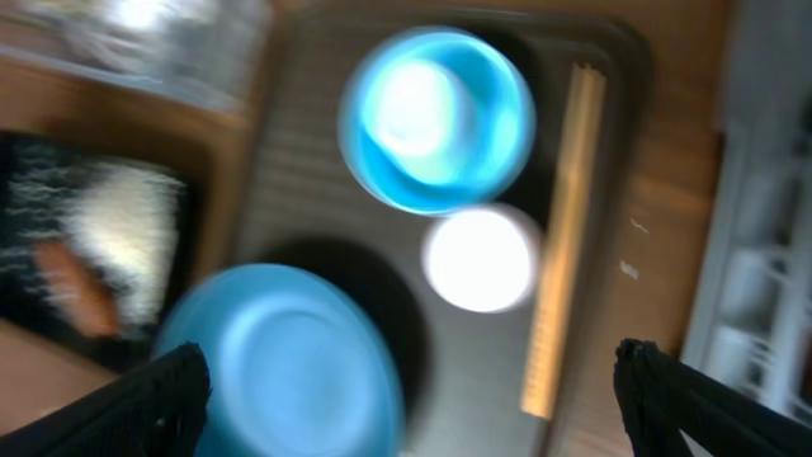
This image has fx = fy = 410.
hand lateral shift for the black tray at pixel <317, 226> - Left: 7 centimetres.
lateral gap to the light-blue bowl at pixel <447, 46> - Right: 3 centimetres.
up-down alignment to the light-blue bowl at pixel <447, 46>, tool frame - Up: 7 centimetres.
axial distance tip to the light-blue bowl at pixel <447, 46> - 22 centimetres.
gripper advance to level with the black tray at pixel <317, 226> - 23 centimetres.
